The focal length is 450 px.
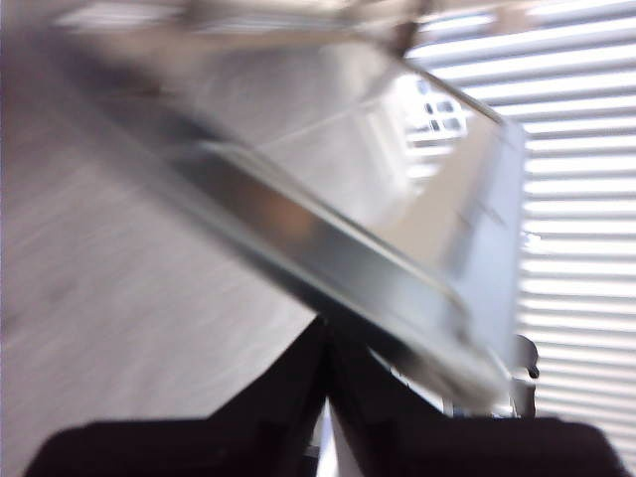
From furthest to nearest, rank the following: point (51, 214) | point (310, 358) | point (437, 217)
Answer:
point (51, 214) → point (437, 217) → point (310, 358)

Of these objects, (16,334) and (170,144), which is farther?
(16,334)

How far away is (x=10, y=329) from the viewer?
165mm

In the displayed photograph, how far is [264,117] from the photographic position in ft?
1.036

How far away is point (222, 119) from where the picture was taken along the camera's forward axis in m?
0.270

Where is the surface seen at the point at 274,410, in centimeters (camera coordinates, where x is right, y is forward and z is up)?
(-0.9, 8.0, -3.1)

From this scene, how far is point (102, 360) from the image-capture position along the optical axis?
0.203 meters

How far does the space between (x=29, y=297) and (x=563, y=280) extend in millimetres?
1032

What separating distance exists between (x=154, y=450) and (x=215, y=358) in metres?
0.236

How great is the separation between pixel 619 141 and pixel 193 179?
916mm

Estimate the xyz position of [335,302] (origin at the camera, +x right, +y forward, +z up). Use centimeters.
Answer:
(0.2, 10.8, -1.5)

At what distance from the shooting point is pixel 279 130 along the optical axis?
0.337 meters

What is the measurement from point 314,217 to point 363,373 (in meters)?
0.046

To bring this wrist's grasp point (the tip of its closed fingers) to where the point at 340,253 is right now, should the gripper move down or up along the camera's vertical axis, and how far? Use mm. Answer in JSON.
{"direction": "up", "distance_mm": 26}

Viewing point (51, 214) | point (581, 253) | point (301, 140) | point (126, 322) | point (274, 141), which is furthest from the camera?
point (581, 253)

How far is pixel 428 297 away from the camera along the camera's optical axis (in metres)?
0.120

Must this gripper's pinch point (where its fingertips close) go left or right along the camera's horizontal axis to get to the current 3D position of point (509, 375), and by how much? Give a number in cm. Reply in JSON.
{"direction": "right", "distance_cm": 4.4}

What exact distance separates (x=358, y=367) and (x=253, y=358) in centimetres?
23.9

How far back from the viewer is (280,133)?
1.112 feet

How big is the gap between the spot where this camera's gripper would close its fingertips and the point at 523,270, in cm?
7.4

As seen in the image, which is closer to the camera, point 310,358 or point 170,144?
point 310,358

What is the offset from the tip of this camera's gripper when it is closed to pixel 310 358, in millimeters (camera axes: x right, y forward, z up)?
(-4, -21, 3)

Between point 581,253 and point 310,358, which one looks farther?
point 581,253

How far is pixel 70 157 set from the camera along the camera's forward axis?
182 millimetres

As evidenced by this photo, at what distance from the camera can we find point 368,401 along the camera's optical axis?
3.27 inches

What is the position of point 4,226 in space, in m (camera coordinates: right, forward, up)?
(-0.114, 0.160, 0.005)

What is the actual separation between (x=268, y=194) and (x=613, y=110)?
2.903 feet
